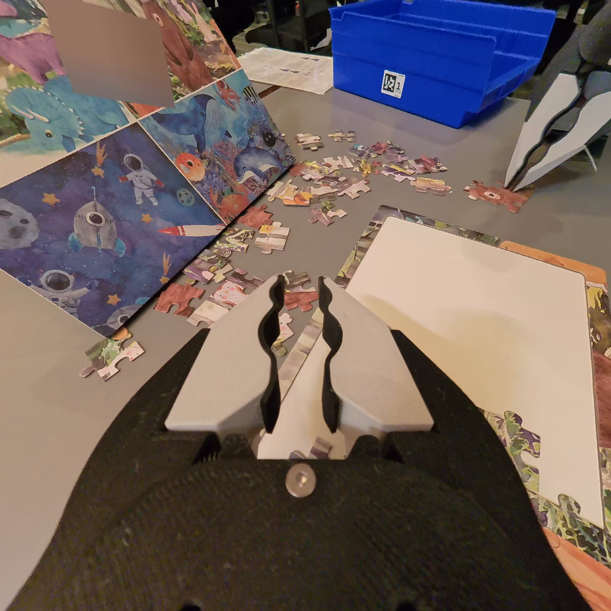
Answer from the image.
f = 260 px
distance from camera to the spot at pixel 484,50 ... 12.8 in
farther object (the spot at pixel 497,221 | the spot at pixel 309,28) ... the spot at pixel 309,28
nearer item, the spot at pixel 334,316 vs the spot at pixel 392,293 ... the spot at pixel 334,316
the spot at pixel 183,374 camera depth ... 3.0 in
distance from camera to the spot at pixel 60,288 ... 7.2 in
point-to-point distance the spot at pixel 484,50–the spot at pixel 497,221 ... 9.3 in
